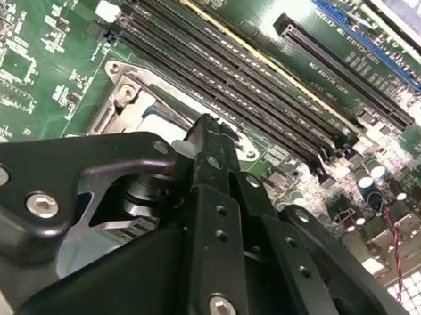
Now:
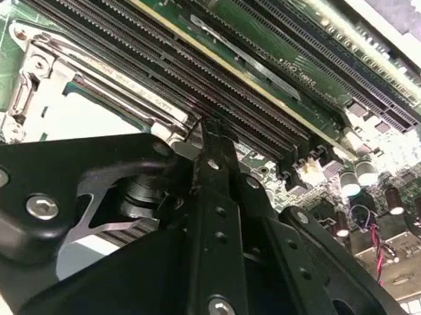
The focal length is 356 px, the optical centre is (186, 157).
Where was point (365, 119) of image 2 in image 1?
[372, 125]
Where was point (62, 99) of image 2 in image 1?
[141, 120]
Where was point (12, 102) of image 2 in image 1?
[94, 125]
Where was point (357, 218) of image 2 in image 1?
[373, 205]
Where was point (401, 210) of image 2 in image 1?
[405, 196]
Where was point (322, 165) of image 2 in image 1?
[347, 159]
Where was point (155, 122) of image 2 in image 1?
hidden
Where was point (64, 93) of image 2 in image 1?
[143, 116]
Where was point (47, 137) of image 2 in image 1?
hidden
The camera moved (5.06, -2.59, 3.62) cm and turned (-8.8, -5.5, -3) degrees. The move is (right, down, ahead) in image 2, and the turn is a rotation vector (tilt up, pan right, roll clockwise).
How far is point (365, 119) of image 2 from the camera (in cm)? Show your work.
In image 1: (372, 125)
Lens distortion: small
Without the rotation = (372, 125) rotated by (8.8, 5.5, 3) degrees = (426, 77)
Shift in x = 426 - 365 = 61 px
Pixels from centre = 426 - 186 = 240 px
Depth = (focal length * move right - pixels from centre * move ahead) / shift = (356 * 5.06 - 240 * 3.62) / 61 = (1801.36 - 868.8) / 61 = 932.56 / 61 = 15.3 cm
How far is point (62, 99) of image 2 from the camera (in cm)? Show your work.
In image 1: (141, 120)
Lens distortion: small
Without the rotation = (141, 120) rotated by (8.8, 5.5, 3) degrees = (178, 62)
Shift in x = 178 - 62 = 116 px
Pixels from centre = 178 - 186 = -8 px
Depth = (focal length * move right - pixels from centre * move ahead) / shift = (356 * 5.06 - (-8) * 3.62) / 116 = (1801.36 - (-28.96)) / 116 = 1830.32 / 116 = 15.8 cm
